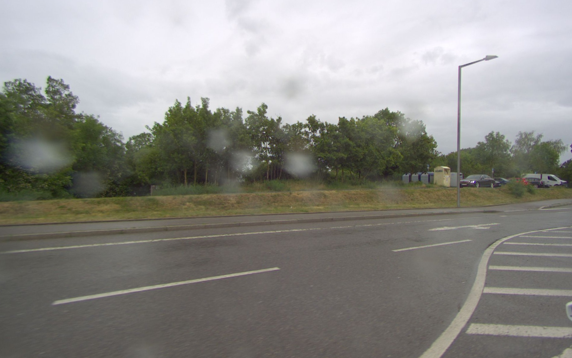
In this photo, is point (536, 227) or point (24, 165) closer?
point (536, 227)

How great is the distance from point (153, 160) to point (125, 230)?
42.7ft

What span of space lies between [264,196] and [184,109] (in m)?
9.00

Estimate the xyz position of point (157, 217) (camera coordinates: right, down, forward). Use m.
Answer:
(-4.16, 1.18, 9.89)

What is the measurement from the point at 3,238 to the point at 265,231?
590 cm

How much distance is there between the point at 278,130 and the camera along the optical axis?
24.2m

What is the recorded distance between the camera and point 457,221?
11.4 metres

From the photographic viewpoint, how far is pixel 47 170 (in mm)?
16133

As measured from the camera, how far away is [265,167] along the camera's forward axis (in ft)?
85.0

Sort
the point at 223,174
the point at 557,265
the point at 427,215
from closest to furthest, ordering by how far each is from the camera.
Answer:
1. the point at 557,265
2. the point at 427,215
3. the point at 223,174

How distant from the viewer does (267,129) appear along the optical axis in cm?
2228

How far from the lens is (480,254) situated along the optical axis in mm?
6255

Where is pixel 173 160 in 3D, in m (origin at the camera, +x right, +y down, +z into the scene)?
(-7.67, -1.19, 20.83)

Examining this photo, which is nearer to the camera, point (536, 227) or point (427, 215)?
point (536, 227)

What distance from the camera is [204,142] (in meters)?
23.1

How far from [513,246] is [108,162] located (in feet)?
99.0

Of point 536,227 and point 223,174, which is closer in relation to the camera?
point 536,227

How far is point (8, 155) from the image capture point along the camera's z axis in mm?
14490

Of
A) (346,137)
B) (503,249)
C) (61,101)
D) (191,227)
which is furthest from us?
(61,101)

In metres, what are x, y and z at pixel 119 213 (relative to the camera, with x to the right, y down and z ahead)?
(-5.40, 1.07, 9.95)

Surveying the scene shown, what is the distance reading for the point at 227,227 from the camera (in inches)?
352

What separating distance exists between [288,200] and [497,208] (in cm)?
1204

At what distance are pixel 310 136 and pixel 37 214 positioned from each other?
1994cm
